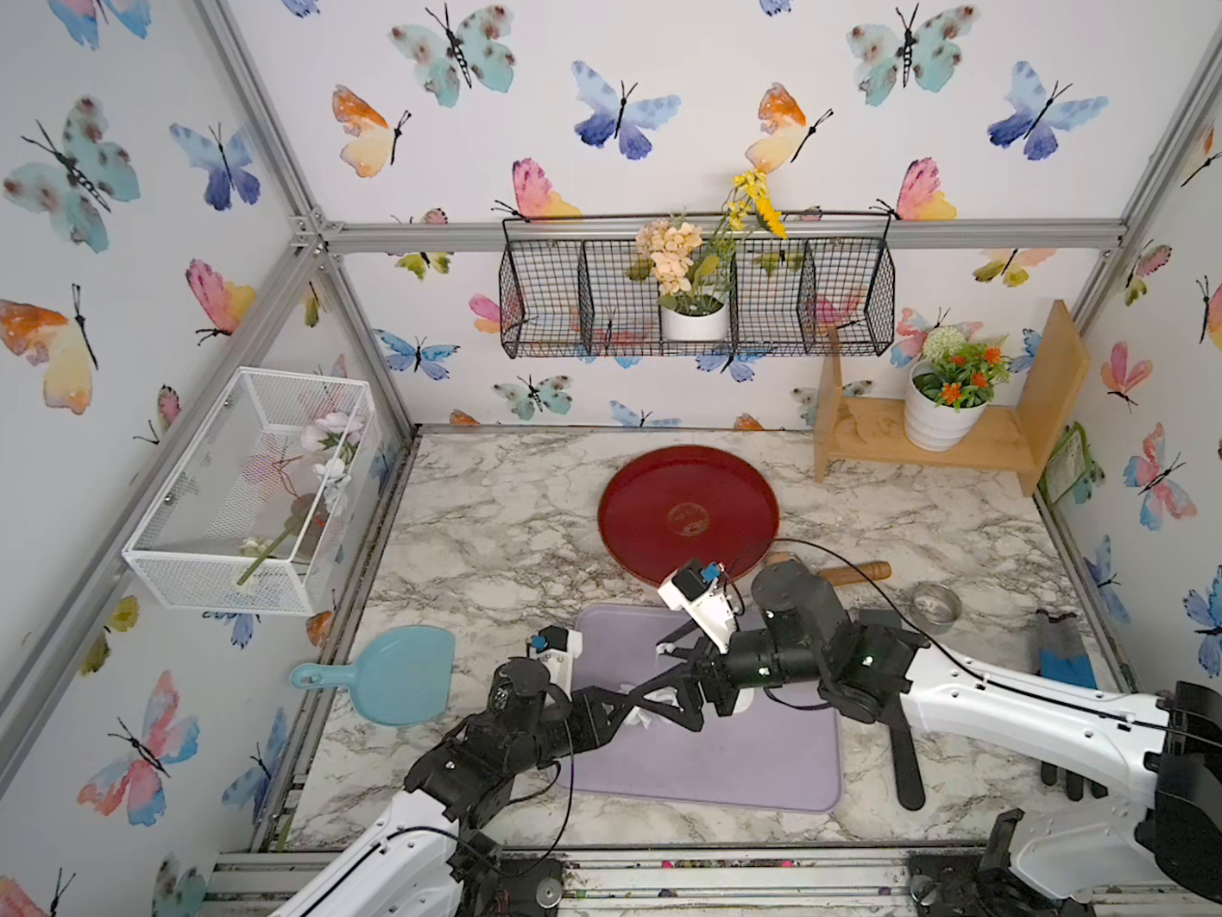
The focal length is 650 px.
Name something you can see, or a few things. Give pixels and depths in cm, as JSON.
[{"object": "pink artificial flower stem", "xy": [333, 477], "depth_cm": 72.0}, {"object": "white ribbed flower pot", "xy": [930, 426], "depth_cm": 105.9}, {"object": "teal plastic scoop", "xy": [399, 674], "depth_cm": 92.6}, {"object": "wooden shelf", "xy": [872, 433], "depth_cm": 113.0}]
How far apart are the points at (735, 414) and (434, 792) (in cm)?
84.6
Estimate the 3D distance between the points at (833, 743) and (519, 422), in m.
0.81
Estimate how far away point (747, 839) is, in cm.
79.5
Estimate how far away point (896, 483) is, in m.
1.16
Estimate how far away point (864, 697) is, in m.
0.57
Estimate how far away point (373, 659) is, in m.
0.94
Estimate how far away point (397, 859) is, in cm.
52.9
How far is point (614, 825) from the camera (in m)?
0.81
